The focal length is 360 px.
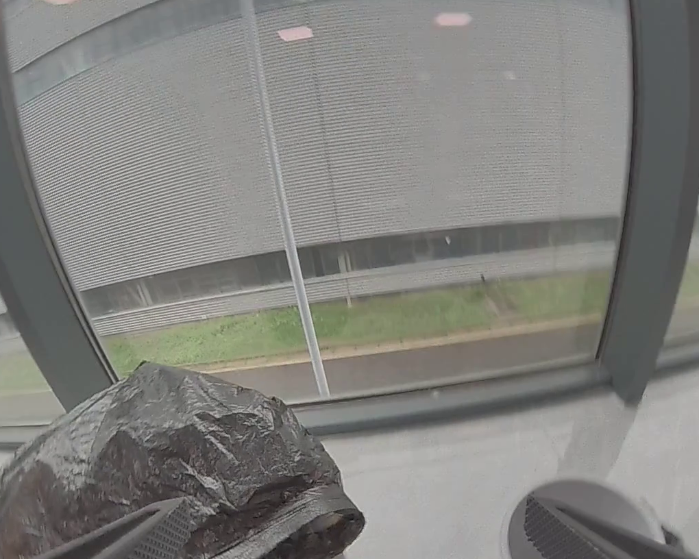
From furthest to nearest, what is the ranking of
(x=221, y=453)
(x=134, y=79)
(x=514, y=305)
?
1. (x=514, y=305)
2. (x=134, y=79)
3. (x=221, y=453)

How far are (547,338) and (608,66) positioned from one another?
26.79 inches

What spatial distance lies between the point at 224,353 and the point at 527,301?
752mm

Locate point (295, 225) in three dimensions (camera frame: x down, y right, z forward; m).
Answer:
(-0.111, -0.108, 0.717)

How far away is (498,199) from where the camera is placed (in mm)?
716

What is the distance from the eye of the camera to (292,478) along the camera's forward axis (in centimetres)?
22.6

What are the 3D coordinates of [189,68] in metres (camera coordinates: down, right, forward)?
(-0.398, -0.293, 0.587)

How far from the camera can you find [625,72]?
61.2 centimetres

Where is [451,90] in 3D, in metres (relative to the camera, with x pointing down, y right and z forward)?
(-0.364, 0.191, 0.630)

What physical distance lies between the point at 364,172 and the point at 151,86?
1.454 ft

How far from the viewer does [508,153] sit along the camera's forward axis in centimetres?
68.0

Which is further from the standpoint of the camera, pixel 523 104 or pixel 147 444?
pixel 523 104

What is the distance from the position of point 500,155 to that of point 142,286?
2.692 feet

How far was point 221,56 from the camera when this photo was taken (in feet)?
1.918

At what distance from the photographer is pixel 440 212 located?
2.368 feet

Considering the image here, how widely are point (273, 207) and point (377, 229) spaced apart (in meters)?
0.214

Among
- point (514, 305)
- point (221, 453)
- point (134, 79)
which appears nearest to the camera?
point (221, 453)

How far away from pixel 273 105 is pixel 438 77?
30.9 cm

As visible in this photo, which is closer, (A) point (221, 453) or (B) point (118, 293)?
(A) point (221, 453)

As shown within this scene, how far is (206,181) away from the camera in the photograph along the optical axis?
67.1 cm

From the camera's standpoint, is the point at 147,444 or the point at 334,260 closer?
the point at 147,444

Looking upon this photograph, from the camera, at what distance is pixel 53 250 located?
2.255 feet

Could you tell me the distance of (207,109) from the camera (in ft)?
2.034
